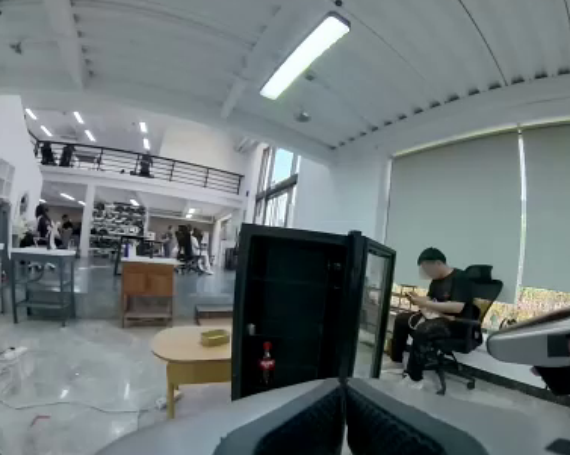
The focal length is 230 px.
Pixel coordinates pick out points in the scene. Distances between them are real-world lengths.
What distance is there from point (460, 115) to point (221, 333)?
9.682ft

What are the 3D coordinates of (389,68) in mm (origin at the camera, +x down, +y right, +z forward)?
(-1586, 900, 1892)

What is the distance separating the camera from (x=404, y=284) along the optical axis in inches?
93.79

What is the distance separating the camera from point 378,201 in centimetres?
282.9

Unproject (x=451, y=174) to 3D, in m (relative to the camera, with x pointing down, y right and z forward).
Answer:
(-0.663, 1.780, 2.100)

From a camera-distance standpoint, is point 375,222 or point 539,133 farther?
point 375,222

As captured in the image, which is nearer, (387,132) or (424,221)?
(424,221)

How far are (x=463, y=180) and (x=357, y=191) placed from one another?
1494 mm

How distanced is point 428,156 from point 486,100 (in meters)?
0.923

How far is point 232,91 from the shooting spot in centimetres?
259.2

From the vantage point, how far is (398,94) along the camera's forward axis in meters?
2.205

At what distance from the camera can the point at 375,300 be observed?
0.813 meters

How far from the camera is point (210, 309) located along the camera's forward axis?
2835mm

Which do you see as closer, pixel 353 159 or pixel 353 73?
pixel 353 73

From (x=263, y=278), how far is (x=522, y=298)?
2183 millimetres

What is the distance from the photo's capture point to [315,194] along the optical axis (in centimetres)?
411.0

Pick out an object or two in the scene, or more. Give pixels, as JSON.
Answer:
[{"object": "fridge", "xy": [294, 310]}]

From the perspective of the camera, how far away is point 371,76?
81.66 inches
